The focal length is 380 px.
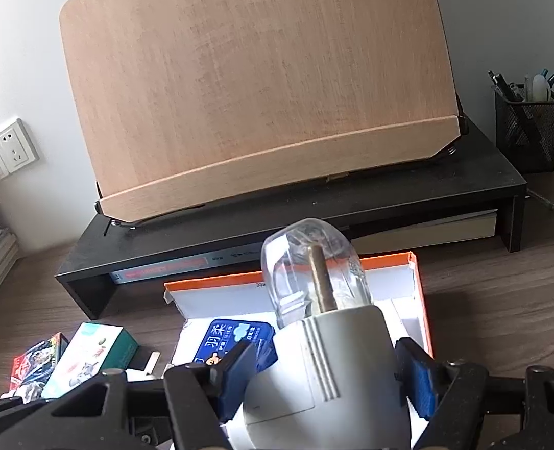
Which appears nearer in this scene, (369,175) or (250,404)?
(250,404)

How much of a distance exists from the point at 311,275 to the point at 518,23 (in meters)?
0.47

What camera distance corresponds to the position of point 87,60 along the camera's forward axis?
1.161 feet

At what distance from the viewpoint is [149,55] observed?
1.129 ft

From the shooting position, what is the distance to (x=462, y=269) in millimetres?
314

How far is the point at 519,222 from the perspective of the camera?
0.952ft

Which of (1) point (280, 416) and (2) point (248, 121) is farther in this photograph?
(2) point (248, 121)

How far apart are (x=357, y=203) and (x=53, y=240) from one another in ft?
1.97

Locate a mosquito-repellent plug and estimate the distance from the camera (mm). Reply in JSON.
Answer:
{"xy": [326, 357], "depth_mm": 99}

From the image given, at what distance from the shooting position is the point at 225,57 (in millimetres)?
335

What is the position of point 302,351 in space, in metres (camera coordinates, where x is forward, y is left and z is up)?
(0.102, -0.007, -0.035)

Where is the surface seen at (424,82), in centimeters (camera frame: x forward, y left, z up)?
(31.1, -13.0, 13.2)

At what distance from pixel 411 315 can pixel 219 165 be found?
0.22 metres

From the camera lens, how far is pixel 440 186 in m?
0.30

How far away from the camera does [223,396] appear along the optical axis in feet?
0.31

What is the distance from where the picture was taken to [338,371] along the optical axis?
0.10 meters

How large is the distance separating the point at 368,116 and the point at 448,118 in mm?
73

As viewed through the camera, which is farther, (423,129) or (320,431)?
(423,129)
